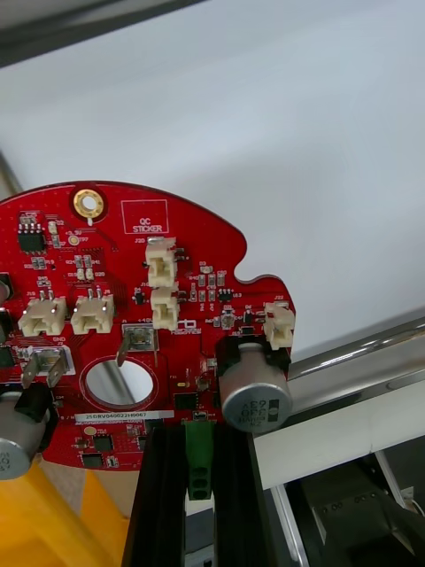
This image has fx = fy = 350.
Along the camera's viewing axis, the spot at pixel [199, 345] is 11 cm out.
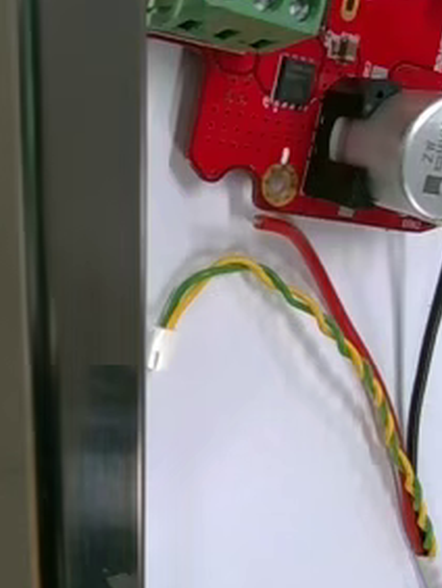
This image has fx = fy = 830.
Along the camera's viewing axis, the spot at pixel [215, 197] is 13 cm out.
